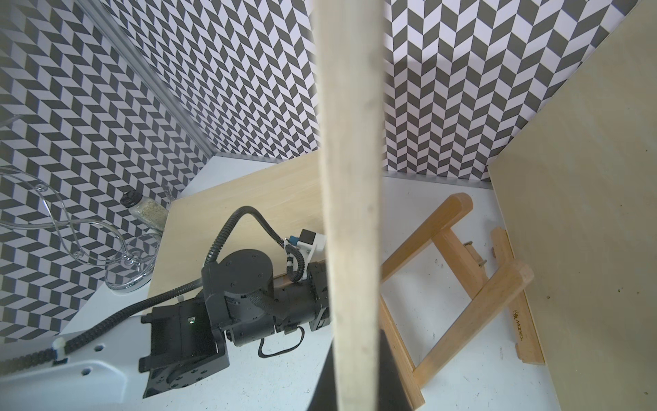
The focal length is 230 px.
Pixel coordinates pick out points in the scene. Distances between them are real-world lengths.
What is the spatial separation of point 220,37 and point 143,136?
14.91 inches

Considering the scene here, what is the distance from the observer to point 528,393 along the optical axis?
1.031ft

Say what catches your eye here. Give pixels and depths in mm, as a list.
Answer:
- easel (479,315): 205 mm

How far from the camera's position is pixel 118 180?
0.625m

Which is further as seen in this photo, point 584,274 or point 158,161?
point 158,161

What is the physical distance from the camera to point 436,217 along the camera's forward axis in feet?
0.803

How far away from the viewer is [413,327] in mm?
383

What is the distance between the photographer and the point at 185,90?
25.56 inches

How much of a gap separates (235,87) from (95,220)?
18.70 inches

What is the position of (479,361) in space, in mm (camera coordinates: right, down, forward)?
(213, 210, 343)

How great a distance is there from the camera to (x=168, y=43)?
0.551 m

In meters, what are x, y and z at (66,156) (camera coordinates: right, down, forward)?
(-0.629, -0.119, 0.534)

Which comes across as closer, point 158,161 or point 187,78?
point 187,78

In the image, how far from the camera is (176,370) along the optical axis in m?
0.218

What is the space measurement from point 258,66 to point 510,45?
1.532 feet

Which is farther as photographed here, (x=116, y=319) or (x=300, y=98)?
(x=300, y=98)

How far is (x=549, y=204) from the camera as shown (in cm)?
32.5

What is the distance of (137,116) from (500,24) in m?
0.847
